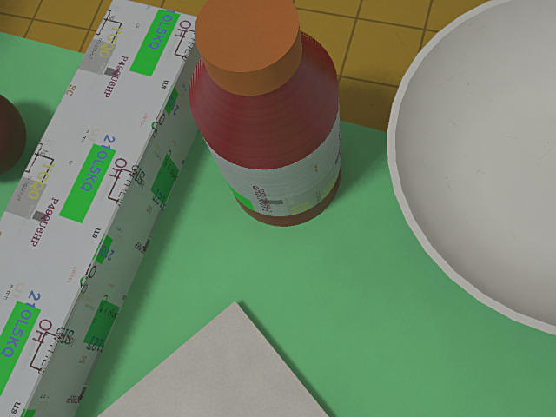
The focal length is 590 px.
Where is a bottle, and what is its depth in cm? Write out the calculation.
Position in the image: (268, 109)
Edge pixels: (192, 113), (339, 113)
Span in pixels = 339 − 192 = 147 px
Physical span ≈ 4.9 cm
Distance = focal length × physical span ÷ span in pixels = 590 × 4.9 ÷ 147 = 19.7 cm
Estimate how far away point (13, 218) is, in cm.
23.1
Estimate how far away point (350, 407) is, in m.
0.235
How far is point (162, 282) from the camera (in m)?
0.260
